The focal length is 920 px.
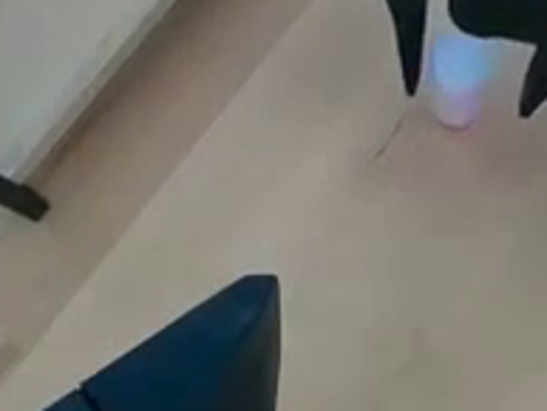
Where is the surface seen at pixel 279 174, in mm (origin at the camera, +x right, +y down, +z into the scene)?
(4, -15, 438)

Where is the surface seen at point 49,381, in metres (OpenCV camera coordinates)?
(-0.099, 0.078, 0.428)

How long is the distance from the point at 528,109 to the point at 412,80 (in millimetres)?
52

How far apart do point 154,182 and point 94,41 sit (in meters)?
0.072

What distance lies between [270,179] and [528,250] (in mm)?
125

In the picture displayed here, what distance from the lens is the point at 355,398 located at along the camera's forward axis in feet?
1.337

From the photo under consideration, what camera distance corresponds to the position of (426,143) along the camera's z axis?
433mm

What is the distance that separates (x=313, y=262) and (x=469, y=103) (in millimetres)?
102

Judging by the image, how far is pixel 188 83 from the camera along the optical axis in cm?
45.6

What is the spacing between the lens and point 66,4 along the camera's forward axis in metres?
0.424

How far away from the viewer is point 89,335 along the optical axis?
43.1 cm

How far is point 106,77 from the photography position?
41.9 cm

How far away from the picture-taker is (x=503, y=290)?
410 millimetres

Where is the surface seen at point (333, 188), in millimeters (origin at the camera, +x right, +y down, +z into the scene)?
(29, -8, 433)

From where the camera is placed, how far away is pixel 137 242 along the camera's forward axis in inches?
17.29

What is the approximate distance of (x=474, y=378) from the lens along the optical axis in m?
0.403
